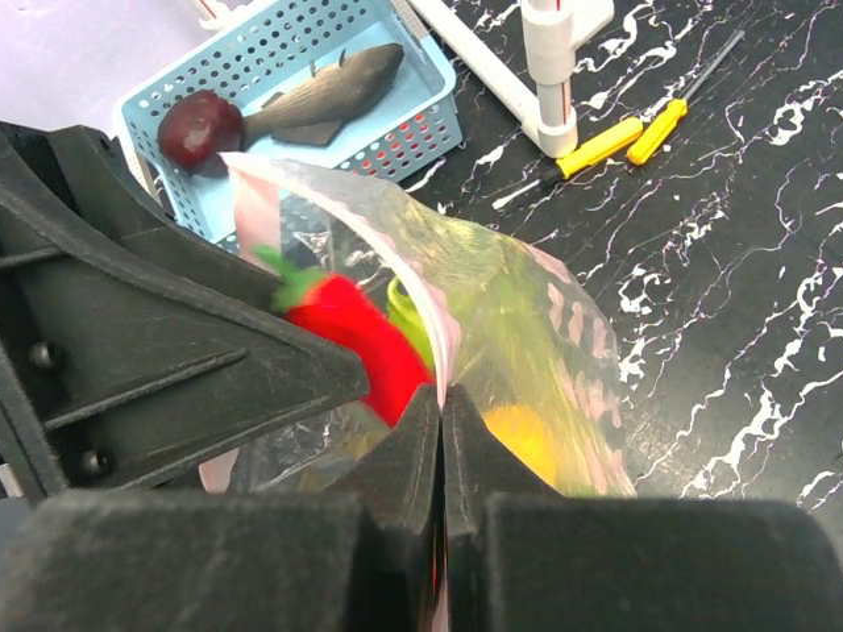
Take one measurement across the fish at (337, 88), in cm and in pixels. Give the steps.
True size ≈ 15.5 cm
Edges: (275, 140), (394, 43)
Size in pixels = √((394 - 275)² + (140 - 43)²) = 154 px
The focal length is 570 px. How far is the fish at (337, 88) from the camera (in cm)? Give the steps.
Distance from the camera = focal length · true size / size in pixels = 570 · 15.5 / 154 = 57.4 cm
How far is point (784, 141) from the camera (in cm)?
47.4
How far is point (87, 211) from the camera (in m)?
0.189
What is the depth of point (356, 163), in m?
0.497
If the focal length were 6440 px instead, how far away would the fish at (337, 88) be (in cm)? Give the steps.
Distance from the camera = focal length · true size / size in pixels = 6440 · 15.5 / 154 = 648.2 cm
